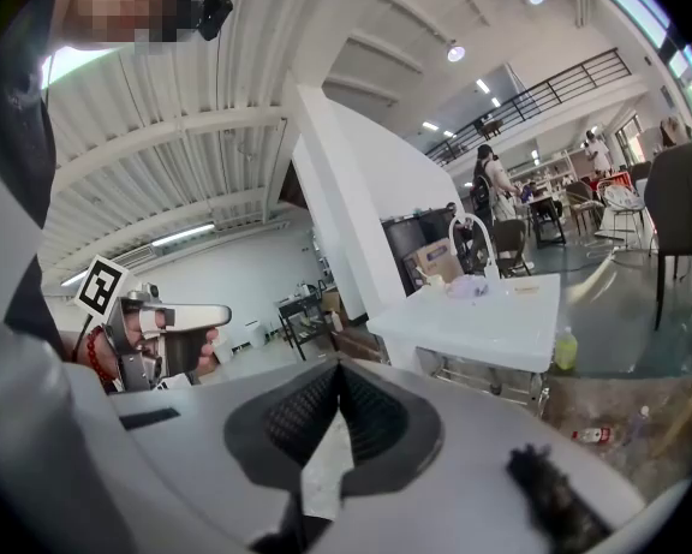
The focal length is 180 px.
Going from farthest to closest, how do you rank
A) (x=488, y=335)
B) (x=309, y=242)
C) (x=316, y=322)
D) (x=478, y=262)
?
(x=309, y=242)
(x=316, y=322)
(x=478, y=262)
(x=488, y=335)

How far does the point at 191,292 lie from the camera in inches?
133.85

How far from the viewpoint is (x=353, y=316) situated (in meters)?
2.242

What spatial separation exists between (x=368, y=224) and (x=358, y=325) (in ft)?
4.764

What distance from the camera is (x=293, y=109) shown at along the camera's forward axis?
1.174 meters

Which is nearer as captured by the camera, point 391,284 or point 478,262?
point 391,284

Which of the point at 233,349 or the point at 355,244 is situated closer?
the point at 355,244

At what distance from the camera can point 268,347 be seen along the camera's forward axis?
3.381 metres

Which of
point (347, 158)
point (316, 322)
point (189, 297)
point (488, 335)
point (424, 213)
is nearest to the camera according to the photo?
point (488, 335)

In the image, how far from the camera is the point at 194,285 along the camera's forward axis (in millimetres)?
3442

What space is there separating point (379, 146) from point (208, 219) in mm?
3555

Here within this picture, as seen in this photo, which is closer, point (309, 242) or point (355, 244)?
point (355, 244)

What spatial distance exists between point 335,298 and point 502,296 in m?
1.909

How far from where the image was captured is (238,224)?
12.831 ft

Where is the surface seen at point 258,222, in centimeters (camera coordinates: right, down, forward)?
(-216.3, -133.2, 411.6)

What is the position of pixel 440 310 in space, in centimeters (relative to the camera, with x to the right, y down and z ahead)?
(39.0, 14.2, 70.1)

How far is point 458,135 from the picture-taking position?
451.0 cm

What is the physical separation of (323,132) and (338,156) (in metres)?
0.226

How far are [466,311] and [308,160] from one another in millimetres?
2277

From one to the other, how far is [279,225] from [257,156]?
224.0 cm

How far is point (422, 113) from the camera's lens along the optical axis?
176.73 inches

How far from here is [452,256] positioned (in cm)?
164.5

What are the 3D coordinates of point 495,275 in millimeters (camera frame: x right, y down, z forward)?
(605, 1, 618)
